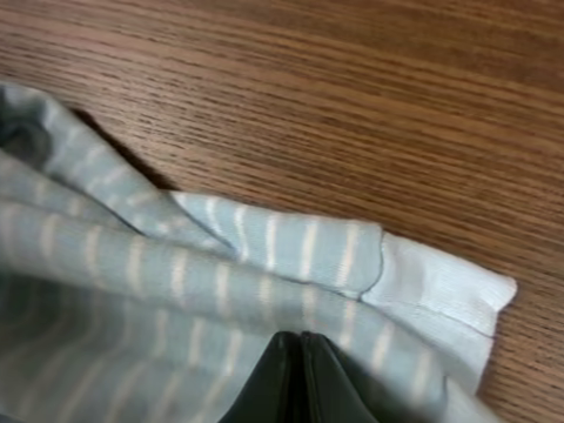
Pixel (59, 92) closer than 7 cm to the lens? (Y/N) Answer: N
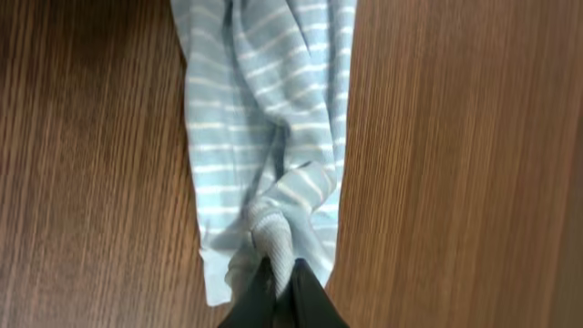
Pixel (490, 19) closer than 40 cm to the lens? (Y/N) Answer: Y
